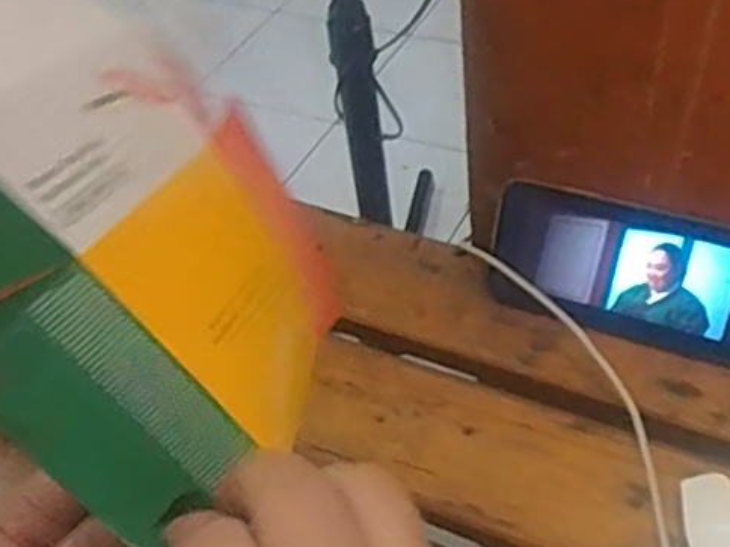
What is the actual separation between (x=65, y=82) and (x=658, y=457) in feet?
1.139

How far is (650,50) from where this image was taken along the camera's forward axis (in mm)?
432

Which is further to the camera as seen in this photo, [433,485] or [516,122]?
[516,122]

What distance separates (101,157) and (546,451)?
0.301 meters

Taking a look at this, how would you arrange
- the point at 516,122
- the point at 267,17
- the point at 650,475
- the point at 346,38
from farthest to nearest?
the point at 267,17 → the point at 346,38 → the point at 516,122 → the point at 650,475

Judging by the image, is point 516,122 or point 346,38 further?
point 346,38

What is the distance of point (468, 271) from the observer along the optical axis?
56.9cm

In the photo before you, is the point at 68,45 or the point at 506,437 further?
the point at 506,437

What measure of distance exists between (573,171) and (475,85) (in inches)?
3.04

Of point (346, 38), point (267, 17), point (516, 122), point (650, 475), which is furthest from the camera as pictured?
point (267, 17)

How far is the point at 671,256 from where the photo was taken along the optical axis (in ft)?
1.621

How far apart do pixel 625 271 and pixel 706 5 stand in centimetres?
16.2

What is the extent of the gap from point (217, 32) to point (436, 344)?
131.6cm

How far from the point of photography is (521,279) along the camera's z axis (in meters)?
0.535

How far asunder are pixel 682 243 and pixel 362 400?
20.7cm

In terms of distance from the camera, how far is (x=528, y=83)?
0.485 meters

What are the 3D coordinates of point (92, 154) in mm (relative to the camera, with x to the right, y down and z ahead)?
(-80, -35, 262)

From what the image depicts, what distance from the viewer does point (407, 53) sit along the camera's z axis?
131.9cm

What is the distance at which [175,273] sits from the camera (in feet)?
0.876

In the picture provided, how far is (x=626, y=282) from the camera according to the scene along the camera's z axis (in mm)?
509

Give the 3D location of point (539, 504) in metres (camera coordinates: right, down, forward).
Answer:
(0.093, 0.123, 0.446)

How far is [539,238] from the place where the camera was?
20.61 inches

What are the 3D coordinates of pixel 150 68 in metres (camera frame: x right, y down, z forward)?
(-0.071, -0.068, 0.298)
